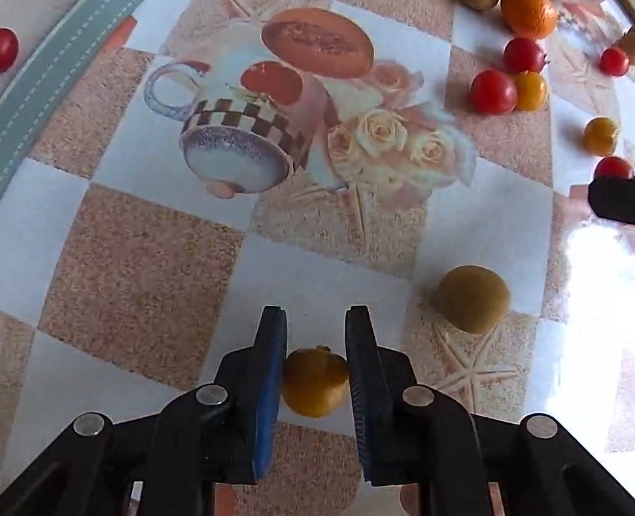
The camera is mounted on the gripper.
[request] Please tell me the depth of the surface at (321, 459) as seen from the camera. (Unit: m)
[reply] Around 0.134 metres
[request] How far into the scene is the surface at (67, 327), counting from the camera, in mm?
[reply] Around 127 millimetres
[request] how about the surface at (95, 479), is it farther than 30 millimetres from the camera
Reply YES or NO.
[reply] YES
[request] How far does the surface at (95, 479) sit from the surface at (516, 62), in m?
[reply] Around 0.230 metres
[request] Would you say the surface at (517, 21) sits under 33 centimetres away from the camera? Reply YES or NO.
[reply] YES
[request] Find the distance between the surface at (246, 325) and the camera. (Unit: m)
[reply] Around 0.139 metres
